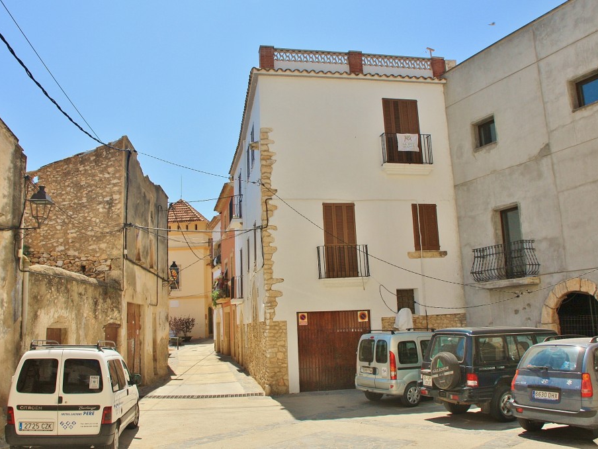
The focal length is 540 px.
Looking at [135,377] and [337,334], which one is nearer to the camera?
[135,377]

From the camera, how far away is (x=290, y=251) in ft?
52.5

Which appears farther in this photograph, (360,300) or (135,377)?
(360,300)

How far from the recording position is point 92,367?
7932 mm

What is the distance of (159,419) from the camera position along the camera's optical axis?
11.9 m

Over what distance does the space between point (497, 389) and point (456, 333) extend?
1210 mm

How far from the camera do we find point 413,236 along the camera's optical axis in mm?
17030

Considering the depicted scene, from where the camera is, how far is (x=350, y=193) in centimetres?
1682

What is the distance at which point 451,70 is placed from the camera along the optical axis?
1804 cm

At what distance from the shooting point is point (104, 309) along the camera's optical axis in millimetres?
14683

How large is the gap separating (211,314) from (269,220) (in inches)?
1259

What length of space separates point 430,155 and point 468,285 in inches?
168

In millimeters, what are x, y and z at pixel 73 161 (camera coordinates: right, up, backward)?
(-7062, 1955, -16650)

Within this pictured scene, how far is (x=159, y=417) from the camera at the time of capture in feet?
40.1

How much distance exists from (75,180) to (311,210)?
7405 millimetres

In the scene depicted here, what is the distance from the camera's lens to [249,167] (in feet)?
63.6

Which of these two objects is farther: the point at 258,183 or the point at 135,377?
the point at 258,183

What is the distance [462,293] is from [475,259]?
1.25 m

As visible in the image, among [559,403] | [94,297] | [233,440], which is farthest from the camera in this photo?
[94,297]

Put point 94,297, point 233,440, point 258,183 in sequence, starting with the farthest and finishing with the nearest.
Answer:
point 258,183
point 94,297
point 233,440

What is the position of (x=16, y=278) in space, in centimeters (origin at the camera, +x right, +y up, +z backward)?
(-560, -107, -1051)

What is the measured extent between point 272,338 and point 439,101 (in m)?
9.55

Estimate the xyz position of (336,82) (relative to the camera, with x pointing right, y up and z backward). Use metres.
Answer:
(1.20, 4.56, -17.35)
